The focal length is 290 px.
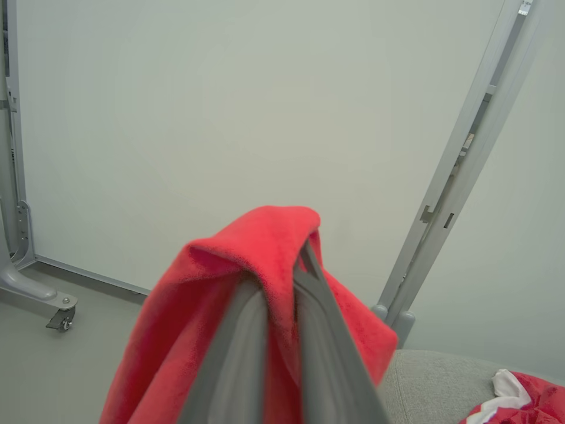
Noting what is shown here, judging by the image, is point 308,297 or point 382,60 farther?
point 382,60

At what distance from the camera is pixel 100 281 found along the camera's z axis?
791 millimetres

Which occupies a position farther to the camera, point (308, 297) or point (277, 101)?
point (277, 101)

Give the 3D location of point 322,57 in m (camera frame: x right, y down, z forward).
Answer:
(0.076, -0.295, 0.550)

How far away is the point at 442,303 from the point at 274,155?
52.0cm

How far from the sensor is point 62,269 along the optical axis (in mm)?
870

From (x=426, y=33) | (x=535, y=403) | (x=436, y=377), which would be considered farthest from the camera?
(x=426, y=33)

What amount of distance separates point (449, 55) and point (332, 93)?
0.22 metres

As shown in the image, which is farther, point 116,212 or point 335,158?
point 116,212

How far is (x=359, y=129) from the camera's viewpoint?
0.59 metres

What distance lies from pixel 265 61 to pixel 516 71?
1.517 ft

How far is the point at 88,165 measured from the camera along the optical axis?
678 millimetres

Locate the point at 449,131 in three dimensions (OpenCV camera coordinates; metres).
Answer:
(0.326, -0.157, 0.571)

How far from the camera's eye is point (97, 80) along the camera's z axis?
23.92 inches

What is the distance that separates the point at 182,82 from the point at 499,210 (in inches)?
27.89

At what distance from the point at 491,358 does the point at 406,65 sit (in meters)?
0.72

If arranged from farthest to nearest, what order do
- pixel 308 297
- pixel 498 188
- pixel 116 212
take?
pixel 116 212 > pixel 498 188 > pixel 308 297

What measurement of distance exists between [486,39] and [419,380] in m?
0.58

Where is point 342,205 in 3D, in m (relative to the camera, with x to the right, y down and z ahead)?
(0.132, -0.013, 0.641)

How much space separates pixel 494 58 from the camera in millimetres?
520

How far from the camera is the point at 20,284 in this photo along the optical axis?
2.176ft

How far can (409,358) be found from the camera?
434mm

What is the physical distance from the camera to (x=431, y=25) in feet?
1.69
